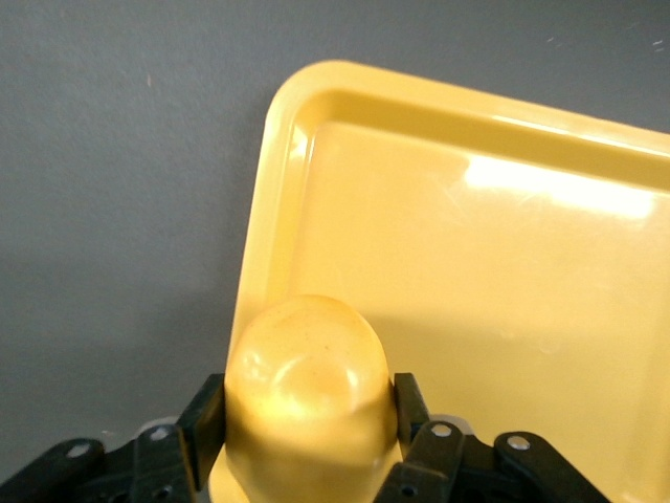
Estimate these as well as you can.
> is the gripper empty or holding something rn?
holding something
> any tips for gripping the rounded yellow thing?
It looks smooth and curved, so grip it around the middle with steady, moderate pressure so it doesn't slip out.
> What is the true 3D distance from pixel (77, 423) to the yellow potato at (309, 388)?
The estimated distance from the yellow potato at (309, 388) to pixel (77, 423) is 18.7 centimeters.
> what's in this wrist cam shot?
A black two-fingered gripper has a smooth, shiny, rounded yellow object between its fingers, over the edge of a yellow tray on a dark grey surface.
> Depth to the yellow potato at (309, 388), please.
From where the picture was taken, the yellow potato at (309, 388) is about 13.7 centimeters away.
